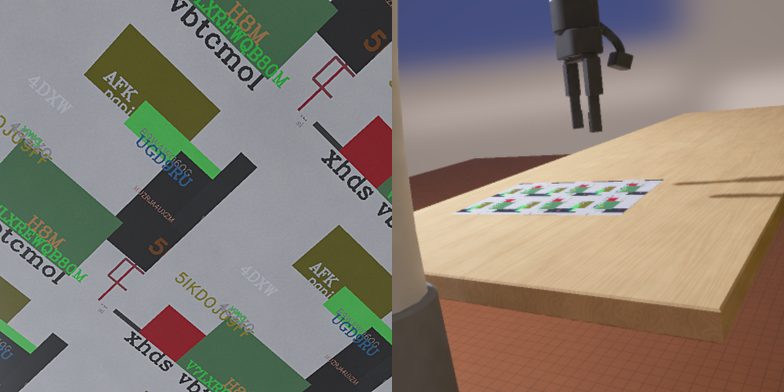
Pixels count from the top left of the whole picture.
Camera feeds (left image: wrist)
Question: distance gripper fingertips→the sheet of paper?
Answer: 10.5 cm

